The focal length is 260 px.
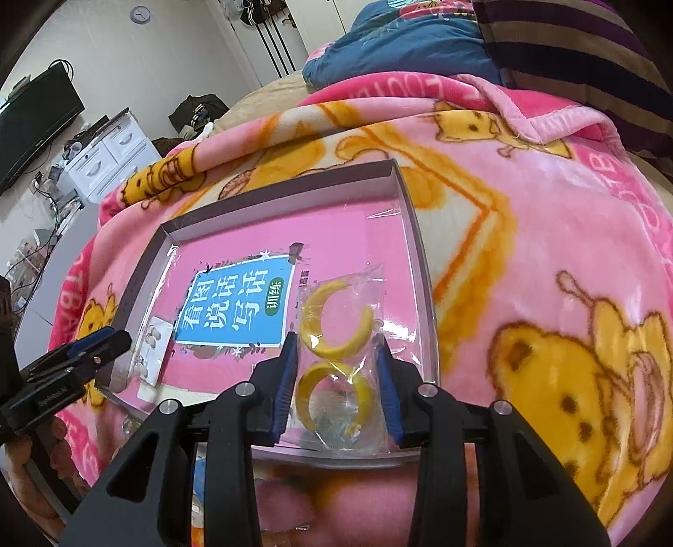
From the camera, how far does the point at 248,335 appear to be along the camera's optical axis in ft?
0.621

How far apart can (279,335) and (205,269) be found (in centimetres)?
13.1

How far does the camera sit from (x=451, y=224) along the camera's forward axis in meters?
0.199

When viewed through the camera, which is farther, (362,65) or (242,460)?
(362,65)

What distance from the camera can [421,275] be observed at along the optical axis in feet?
0.482

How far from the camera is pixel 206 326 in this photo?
0.670 feet

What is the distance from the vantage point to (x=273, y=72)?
2301 millimetres

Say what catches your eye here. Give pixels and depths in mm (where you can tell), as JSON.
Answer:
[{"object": "box", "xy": [274, 189], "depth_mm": 247}, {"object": "TV", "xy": [38, 122]}]

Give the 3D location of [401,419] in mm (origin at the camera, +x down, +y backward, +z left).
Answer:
(41, -65, -19)

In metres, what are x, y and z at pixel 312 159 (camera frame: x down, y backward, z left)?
(-0.162, -0.325, 0.031)

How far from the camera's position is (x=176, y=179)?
1.230 ft

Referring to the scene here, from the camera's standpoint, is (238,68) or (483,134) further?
(238,68)

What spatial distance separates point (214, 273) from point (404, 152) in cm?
25.3

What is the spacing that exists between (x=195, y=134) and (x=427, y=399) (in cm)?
189.5

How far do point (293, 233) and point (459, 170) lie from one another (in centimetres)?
18.4

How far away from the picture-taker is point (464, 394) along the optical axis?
0.127m

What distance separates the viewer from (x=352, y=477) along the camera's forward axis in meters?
0.115

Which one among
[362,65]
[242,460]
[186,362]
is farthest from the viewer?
[362,65]
